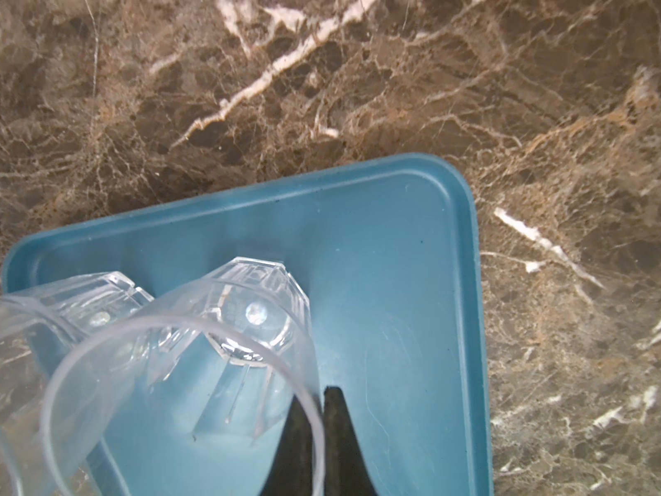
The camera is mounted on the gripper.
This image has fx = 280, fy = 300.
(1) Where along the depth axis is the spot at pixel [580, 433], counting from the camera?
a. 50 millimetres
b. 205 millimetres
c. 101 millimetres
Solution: b
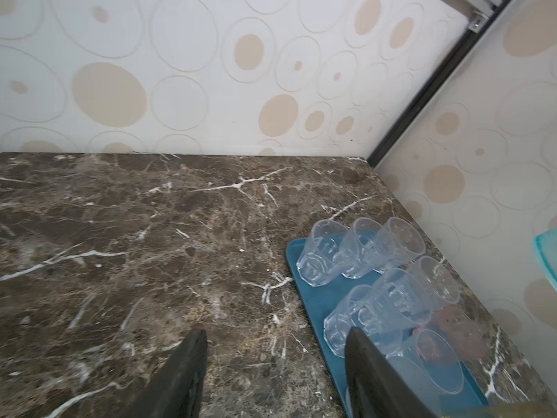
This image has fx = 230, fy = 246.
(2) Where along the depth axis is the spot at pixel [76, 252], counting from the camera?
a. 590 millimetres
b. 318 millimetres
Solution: b
